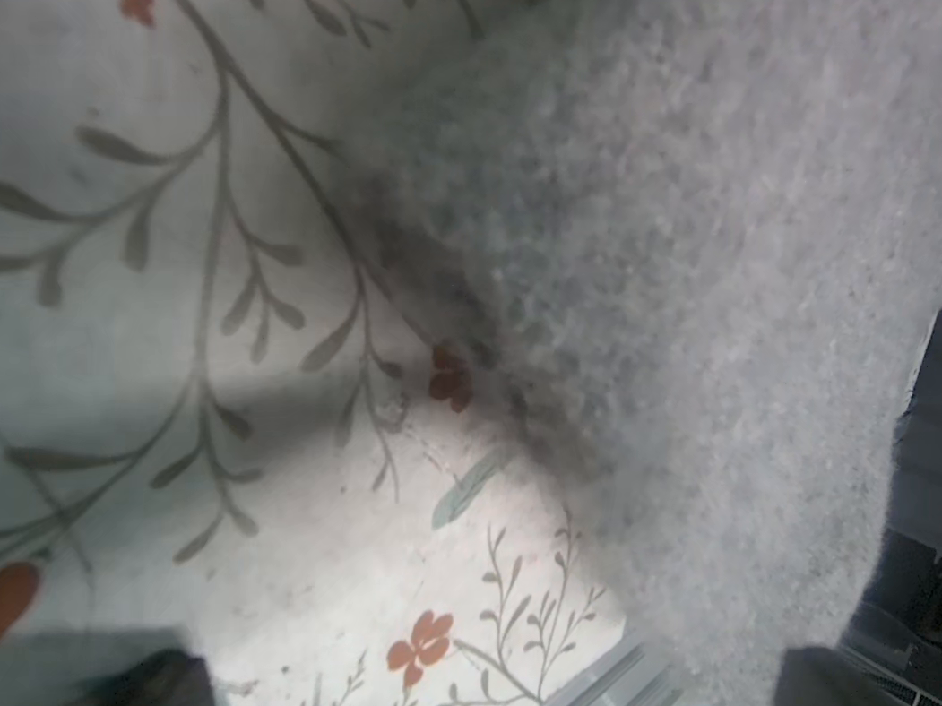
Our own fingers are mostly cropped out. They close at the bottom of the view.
need to line the fingers up with the grey scarf at (698, 219), which way, left or right? Tell me briefly. Answer: Right, judging by the image.
